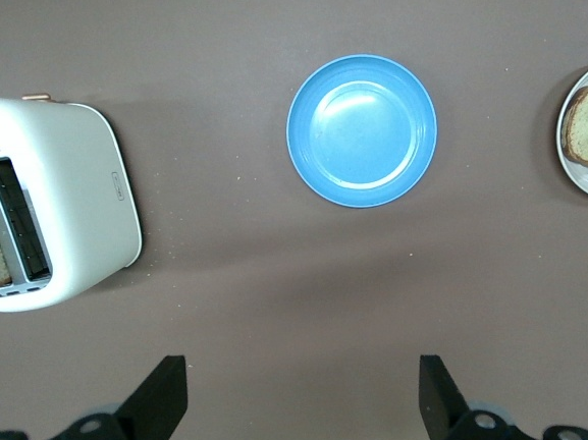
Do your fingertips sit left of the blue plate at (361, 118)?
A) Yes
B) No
A

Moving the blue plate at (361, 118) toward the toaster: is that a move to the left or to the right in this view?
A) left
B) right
A

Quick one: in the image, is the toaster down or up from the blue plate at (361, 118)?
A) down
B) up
A

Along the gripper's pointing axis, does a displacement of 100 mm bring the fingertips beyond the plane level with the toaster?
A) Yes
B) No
B

